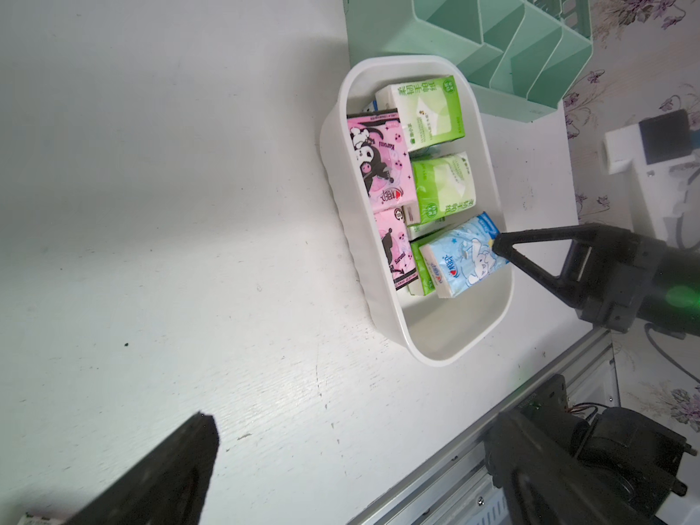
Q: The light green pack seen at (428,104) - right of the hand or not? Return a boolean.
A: true
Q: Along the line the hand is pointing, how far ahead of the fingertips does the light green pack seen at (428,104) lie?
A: The light green pack seen at (428,104) is 227 millimeters ahead.
